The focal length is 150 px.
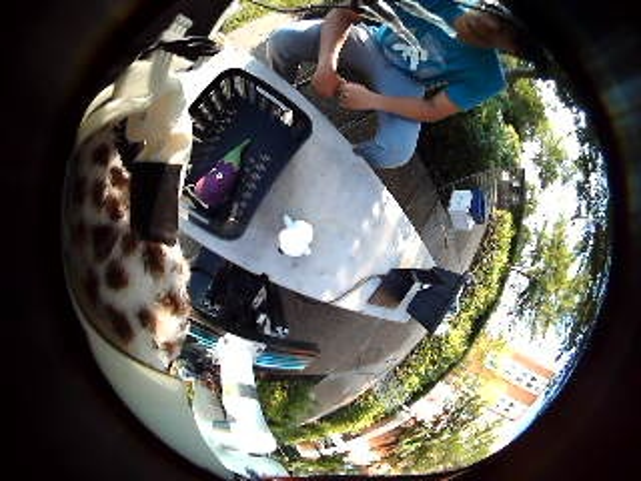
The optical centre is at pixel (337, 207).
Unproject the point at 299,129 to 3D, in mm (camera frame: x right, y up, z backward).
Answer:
(-105, 264, -382)

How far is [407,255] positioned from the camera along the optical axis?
86.1 centimetres

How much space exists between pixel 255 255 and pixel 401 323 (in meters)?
2.622

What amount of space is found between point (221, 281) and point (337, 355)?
1.952 m

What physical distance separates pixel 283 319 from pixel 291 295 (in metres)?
0.721

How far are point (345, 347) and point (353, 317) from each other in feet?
1.835

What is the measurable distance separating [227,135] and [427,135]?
173.1 centimetres

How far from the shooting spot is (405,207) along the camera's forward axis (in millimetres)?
1464

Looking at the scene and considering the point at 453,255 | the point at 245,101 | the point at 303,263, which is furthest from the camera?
the point at 453,255

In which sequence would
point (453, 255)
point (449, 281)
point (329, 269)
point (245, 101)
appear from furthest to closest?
point (453, 255) > point (449, 281) > point (329, 269) > point (245, 101)

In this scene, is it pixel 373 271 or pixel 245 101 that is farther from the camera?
pixel 373 271

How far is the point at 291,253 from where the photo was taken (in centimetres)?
41.2

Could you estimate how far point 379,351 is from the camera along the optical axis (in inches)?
79.89

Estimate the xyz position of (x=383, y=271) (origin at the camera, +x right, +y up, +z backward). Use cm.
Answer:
(25.9, -27.1, -78.1)

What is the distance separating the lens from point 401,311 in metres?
1.031

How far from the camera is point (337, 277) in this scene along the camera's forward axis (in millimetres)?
651

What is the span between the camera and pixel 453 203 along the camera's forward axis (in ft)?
3.629

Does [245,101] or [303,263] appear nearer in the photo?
[245,101]

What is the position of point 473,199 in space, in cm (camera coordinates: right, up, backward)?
(126.4, 20.6, -106.5)

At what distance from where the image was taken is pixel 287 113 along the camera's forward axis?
0.337 m

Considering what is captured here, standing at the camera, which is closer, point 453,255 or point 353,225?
point 353,225

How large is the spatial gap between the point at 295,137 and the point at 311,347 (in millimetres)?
726

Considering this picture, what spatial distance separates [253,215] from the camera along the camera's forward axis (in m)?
0.314
